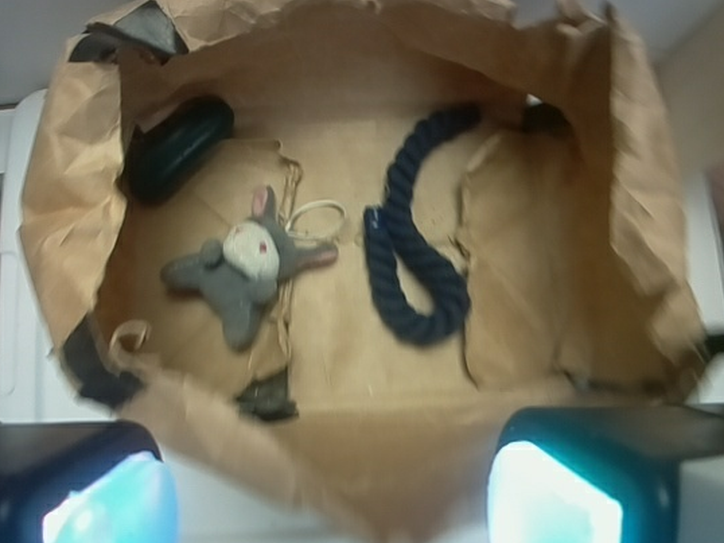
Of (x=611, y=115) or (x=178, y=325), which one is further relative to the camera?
(x=178, y=325)

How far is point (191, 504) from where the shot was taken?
22.4 centimetres

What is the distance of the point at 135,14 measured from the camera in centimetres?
15.6

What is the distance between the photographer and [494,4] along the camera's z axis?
188mm

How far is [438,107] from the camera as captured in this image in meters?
0.280

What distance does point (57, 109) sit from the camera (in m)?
0.142

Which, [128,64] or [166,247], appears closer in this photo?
[128,64]

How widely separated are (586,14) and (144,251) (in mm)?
239

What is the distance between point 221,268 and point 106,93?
0.321 feet

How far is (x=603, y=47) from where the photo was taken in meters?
0.175

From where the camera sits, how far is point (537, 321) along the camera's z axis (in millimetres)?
265

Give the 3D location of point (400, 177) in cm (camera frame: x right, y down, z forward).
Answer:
(2.2, -5.5, 26.3)

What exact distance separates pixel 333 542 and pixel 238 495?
57mm

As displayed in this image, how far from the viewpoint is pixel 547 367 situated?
10.18 inches

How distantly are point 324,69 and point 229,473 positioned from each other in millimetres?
218

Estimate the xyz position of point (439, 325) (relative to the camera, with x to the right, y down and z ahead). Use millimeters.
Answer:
(43, 29, 247)

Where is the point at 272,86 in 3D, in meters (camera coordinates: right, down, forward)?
(-0.051, -0.108, 0.257)

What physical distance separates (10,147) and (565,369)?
366mm

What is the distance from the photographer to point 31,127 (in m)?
0.257

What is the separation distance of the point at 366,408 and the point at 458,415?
5.0 centimetres

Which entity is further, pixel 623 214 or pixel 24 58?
pixel 24 58
